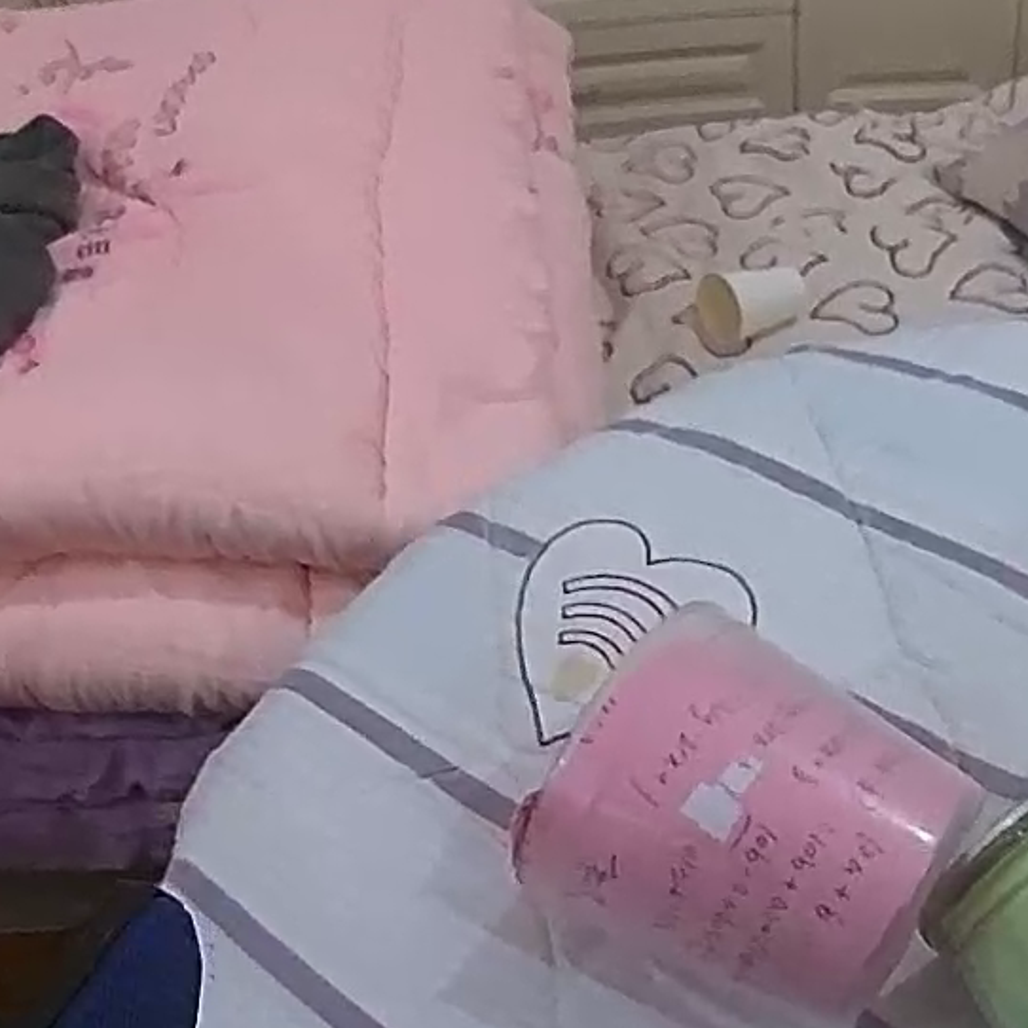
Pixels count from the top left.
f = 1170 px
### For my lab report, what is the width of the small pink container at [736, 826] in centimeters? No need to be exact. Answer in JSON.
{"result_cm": 7}

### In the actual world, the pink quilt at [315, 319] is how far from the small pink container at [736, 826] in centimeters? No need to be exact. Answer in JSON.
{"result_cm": 61}

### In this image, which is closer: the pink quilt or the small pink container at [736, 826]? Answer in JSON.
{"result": "small pink container"}

